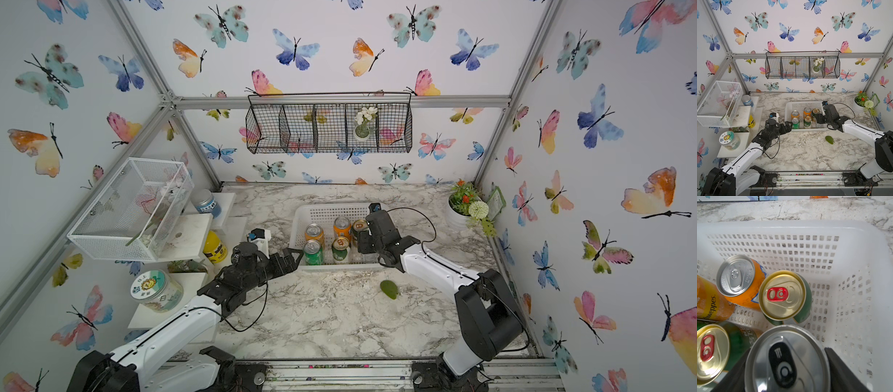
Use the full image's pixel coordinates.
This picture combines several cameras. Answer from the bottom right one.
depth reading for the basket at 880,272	13 centimetres
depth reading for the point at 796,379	7 centimetres
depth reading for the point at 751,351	7 centimetres
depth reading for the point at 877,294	13 centimetres
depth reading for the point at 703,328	11 centimetres
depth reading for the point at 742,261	14 centimetres
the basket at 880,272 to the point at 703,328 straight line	20 centimetres
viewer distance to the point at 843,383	7 centimetres
